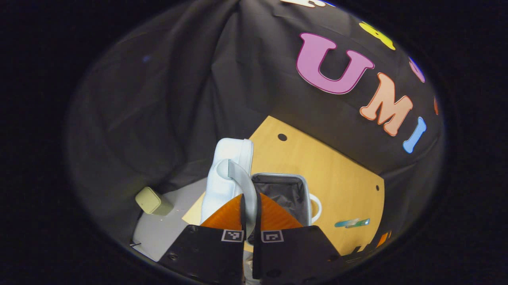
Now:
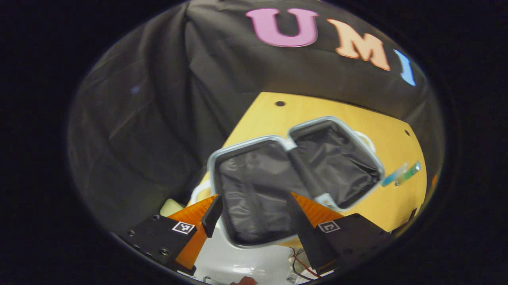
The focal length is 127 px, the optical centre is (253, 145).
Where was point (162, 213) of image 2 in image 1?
[138, 199]
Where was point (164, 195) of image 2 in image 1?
[144, 184]
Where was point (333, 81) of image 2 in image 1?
[338, 130]
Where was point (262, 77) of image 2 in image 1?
[275, 102]
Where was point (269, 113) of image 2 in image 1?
[270, 146]
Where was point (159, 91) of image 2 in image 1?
[172, 84]
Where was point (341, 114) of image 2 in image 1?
[329, 160]
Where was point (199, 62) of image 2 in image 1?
[222, 64]
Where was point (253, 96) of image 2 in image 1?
[260, 119]
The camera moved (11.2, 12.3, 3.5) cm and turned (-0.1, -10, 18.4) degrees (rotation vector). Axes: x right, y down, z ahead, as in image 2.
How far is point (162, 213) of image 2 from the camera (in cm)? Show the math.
In image 1: (138, 199)
Lens distortion: too large to triangulate
Depth: about 60.7 cm
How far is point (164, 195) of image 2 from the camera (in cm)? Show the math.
In image 1: (144, 184)
Lens distortion: too large to triangulate
Depth: about 65.6 cm
